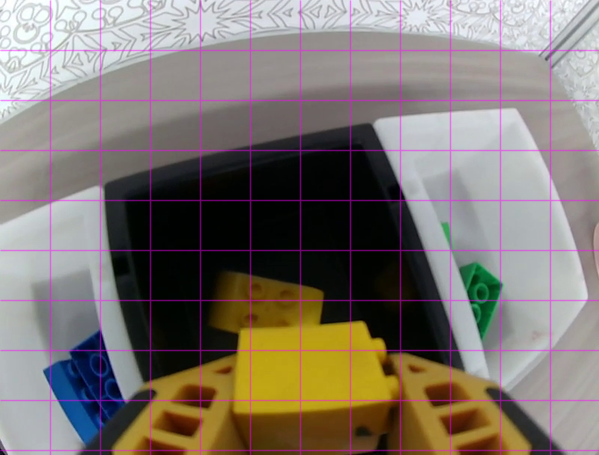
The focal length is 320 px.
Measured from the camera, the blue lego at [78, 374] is 0.12 m away.
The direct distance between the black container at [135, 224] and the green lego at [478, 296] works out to 0.20 m.
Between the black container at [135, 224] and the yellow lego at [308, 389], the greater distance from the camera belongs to the black container.
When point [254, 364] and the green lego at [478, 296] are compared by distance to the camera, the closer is point [254, 364].
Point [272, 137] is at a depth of 0.21 m.
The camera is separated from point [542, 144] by 0.29 m.
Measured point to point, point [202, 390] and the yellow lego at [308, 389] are 0.03 m apart.
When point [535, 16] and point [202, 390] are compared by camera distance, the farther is point [535, 16].
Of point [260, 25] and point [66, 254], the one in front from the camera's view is point [66, 254].
